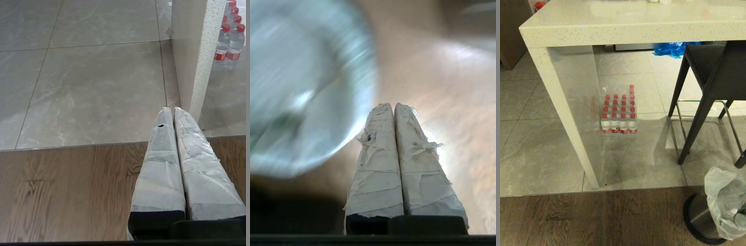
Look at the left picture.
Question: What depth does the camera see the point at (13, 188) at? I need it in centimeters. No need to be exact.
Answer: About 84 cm

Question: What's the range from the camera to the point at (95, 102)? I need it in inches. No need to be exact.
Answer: About 40 in

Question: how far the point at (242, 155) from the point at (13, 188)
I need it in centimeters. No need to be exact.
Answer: About 84 cm

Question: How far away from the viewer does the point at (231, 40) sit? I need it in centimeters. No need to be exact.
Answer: About 90 cm

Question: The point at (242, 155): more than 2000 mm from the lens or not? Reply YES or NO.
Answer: NO

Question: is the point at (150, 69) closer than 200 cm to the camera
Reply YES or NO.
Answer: YES

